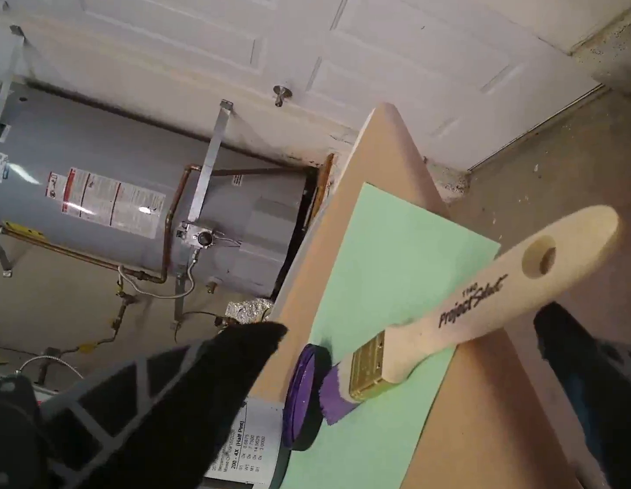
the brush @ <493, 296> z-depth	11.5 centimetres.
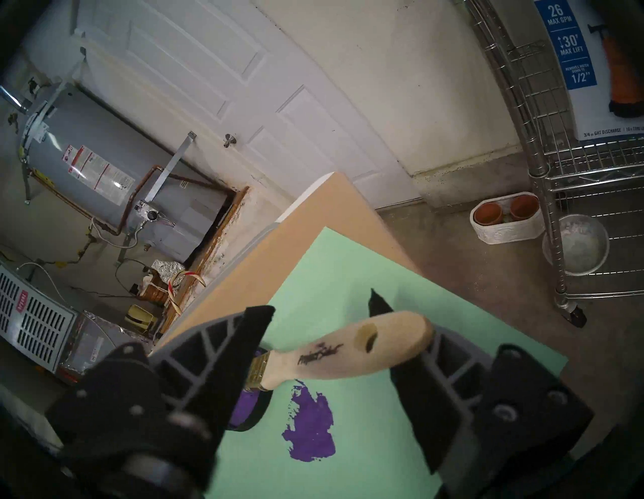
the point at <508, 31> z-depth	42.9 centimetres.
